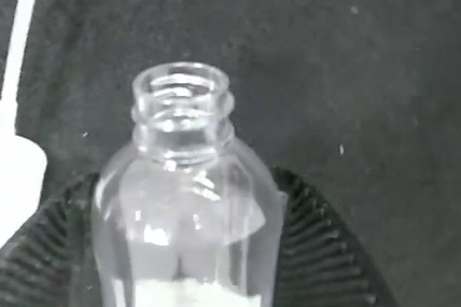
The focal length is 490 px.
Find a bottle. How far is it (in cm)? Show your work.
Location: (170, 224)
Endpoints: (92, 225), (281, 225)
Apparent size = 281 - 92 = 189 px
Real size ≈ 4.4 cm
Depth = focal length × real size / apparent size = 490 × 4.4 / 189 = 11.4 cm
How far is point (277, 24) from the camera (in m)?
0.129
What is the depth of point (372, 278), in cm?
9.2
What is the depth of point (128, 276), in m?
0.112
